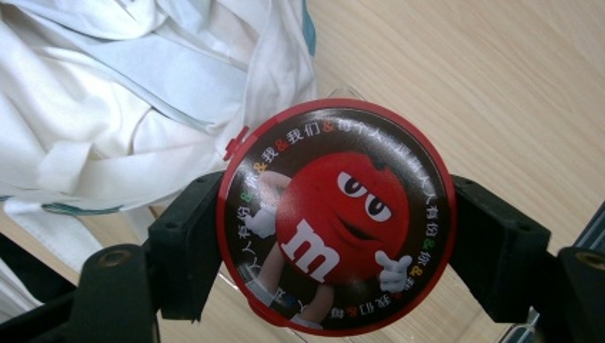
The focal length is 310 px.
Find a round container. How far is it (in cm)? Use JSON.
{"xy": [336, 215], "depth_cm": 7.6}
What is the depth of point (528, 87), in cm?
31.2
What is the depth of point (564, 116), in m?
0.316
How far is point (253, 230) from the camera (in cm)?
7.7
